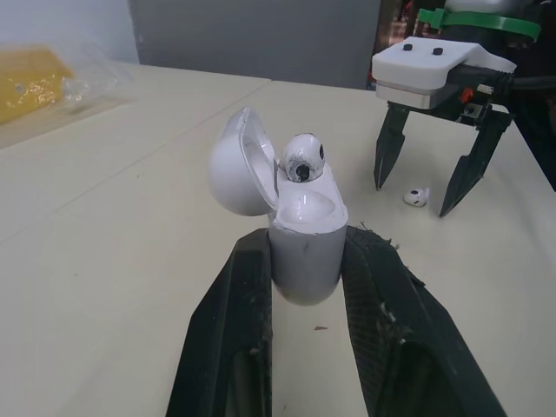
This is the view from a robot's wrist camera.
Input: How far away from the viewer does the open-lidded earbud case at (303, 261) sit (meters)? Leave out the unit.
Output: 0.083
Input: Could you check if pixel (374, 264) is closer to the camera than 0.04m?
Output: no
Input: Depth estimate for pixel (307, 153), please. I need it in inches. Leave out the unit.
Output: 3.6
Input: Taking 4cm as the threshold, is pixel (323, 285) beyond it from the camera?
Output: yes
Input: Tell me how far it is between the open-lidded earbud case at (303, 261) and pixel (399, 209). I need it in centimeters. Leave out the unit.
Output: 21.3
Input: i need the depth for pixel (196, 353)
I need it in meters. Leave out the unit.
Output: 0.060
